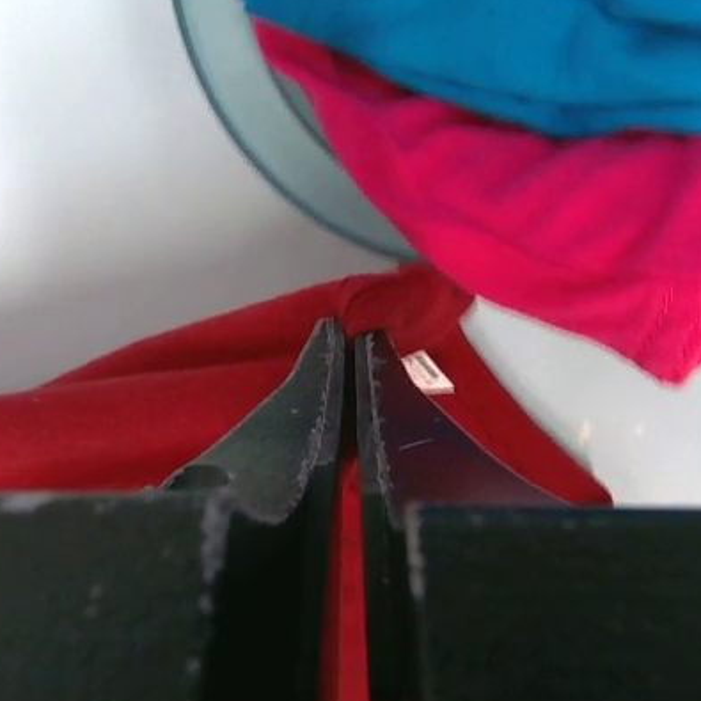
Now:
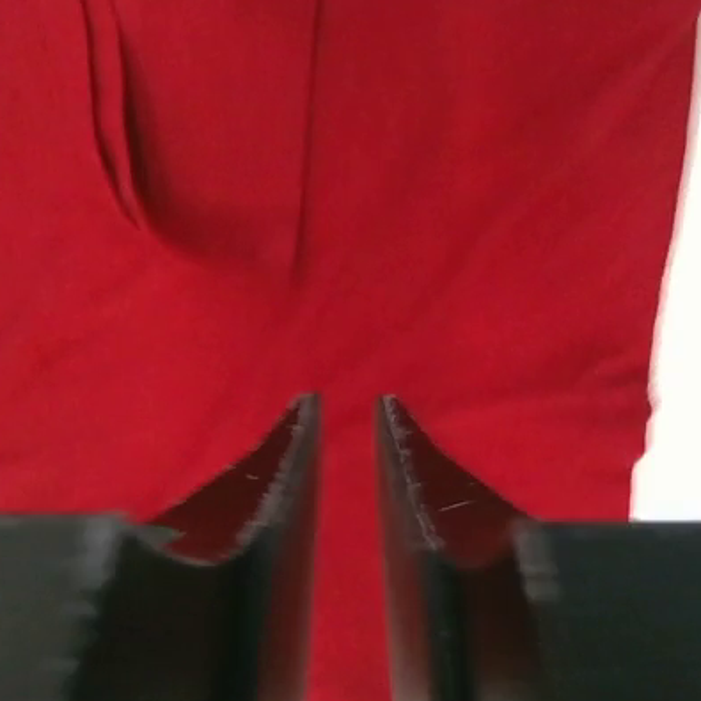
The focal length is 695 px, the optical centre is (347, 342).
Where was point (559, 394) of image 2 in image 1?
out of view
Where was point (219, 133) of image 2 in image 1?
out of view
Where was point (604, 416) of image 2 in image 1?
out of view
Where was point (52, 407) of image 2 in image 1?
out of view
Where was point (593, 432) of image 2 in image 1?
out of view
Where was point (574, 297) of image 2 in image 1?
out of view
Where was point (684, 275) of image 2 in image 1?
out of view
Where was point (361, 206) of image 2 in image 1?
out of view
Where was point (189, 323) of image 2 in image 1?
out of view
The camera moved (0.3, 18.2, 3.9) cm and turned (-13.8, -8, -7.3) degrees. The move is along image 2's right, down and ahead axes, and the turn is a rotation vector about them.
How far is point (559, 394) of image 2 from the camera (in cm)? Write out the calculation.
In image 1: out of view, so can't triangulate
Estimated depth ≈ 28.0 cm
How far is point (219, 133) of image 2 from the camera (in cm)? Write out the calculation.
In image 1: out of view, so can't triangulate
Estimated depth ≈ 28.5 cm
